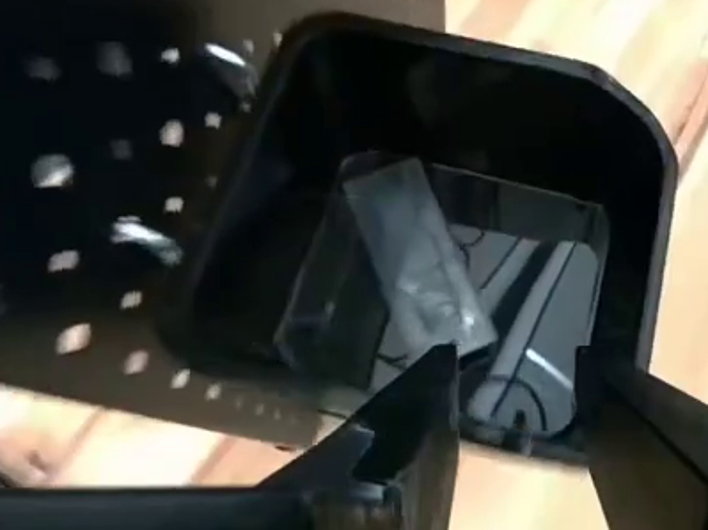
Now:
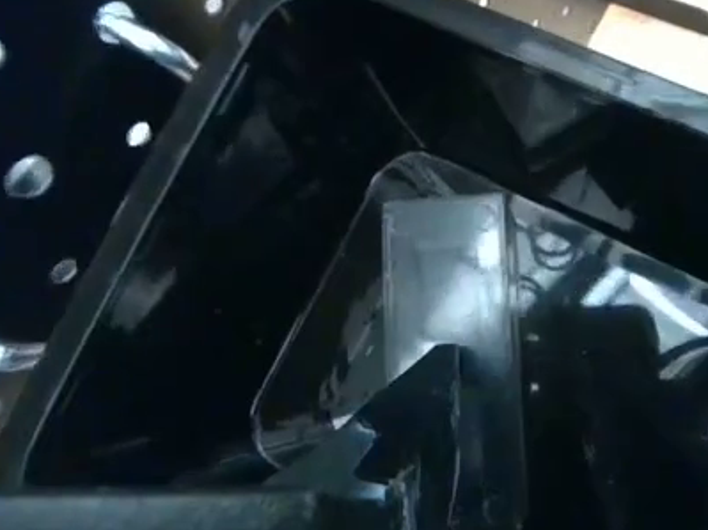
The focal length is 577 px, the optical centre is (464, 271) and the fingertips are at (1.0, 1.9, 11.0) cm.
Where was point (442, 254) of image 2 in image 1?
[391, 203]
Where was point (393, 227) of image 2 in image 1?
[354, 195]
